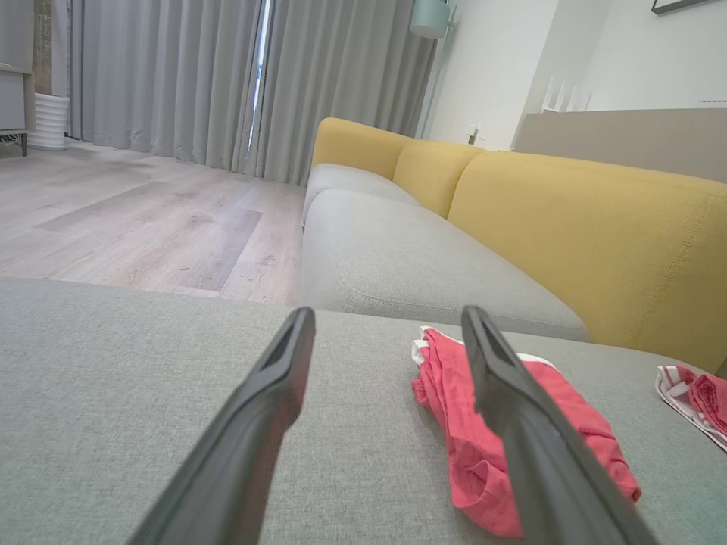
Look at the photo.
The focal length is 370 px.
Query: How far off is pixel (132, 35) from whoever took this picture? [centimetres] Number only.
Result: 308.8
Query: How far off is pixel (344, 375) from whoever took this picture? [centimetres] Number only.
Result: 31.2
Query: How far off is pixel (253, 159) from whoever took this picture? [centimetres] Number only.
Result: 353.1
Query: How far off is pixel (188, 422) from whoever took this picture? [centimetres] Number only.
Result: 23.5
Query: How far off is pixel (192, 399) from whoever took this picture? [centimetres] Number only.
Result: 25.4
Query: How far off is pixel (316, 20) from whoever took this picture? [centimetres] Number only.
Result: 320.7
